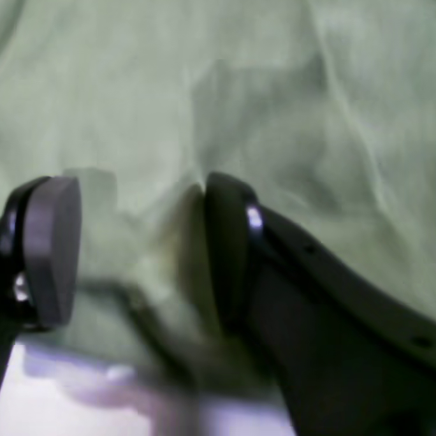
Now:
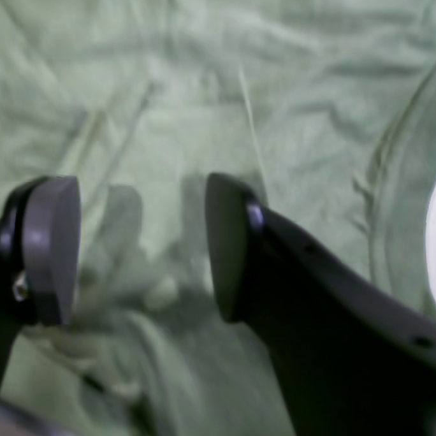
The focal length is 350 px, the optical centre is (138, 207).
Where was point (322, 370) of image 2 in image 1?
on the gripper
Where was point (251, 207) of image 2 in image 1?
on the gripper
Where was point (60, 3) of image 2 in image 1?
out of view
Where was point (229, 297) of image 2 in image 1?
on the gripper
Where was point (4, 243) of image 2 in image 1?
on the gripper
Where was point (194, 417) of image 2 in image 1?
out of view
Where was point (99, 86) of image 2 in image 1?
out of view
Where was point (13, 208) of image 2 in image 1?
on the gripper
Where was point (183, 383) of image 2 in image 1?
out of view
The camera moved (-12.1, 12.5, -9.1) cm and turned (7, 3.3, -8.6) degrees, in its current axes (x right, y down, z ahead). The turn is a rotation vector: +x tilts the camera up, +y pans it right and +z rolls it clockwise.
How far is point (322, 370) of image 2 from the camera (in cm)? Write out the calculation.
Match in image 1: it moves with the camera, so can't triangulate
Estimated depth ~ 6.6 cm
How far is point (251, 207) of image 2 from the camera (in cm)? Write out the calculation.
Match in image 1: it moves with the camera, so can't triangulate
Estimated depth ~ 8.6 cm
